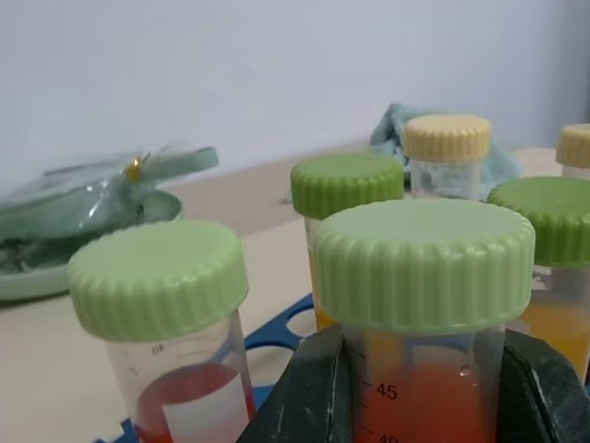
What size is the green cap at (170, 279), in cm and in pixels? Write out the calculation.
Real size ~ 3.5 cm
Edges: (70, 296), (244, 267)
Size in pixels = sqrt((244 - 70)**2 + (296 - 267)**2) = 176 px
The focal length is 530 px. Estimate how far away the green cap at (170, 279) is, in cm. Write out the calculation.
Distance = focal length * real size / size in pixels = 530 * 3.5 / 176 = 10.5 cm
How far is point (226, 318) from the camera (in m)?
0.115
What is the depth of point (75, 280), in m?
0.104
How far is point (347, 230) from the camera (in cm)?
7.7
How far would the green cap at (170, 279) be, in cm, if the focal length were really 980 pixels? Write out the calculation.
Distance = focal length * real size / size in pixels = 980 * 3.5 / 176 = 19.5 cm
